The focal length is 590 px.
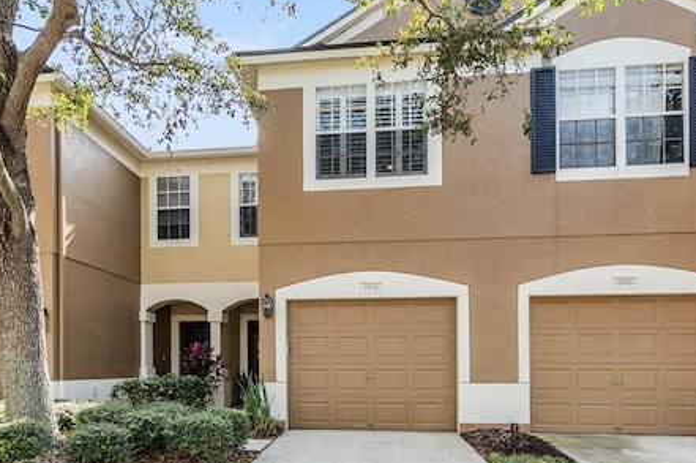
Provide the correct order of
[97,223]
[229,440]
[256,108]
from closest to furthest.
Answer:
[229,440]
[256,108]
[97,223]

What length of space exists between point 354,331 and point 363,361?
0.51m

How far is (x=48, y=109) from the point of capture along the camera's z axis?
353 inches

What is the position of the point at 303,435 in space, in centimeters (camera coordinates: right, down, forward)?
(-69, 316, 903)

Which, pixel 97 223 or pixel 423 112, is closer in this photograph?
pixel 423 112

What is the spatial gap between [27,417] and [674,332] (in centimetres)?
925

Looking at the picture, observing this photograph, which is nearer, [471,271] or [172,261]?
[471,271]

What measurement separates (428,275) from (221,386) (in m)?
6.59

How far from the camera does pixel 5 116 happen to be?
6417mm

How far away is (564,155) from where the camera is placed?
9645 mm

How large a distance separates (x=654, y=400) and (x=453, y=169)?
4728 millimetres

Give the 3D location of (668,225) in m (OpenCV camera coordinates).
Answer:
(4.90, -0.09, 9.44)

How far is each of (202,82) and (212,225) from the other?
5.99 meters

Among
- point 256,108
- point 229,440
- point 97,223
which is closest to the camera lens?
point 229,440

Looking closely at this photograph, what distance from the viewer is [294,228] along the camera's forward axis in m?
9.81

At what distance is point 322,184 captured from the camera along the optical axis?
983 cm

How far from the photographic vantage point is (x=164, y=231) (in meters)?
14.1

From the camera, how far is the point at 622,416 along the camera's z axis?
9.44 meters

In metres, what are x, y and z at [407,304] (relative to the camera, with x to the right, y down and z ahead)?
(0.97, 1.20, 9.77)

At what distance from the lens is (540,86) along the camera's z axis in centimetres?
961

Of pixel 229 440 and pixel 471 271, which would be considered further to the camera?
pixel 471 271

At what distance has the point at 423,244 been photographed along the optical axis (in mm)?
9668

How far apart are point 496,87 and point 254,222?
6.50 m
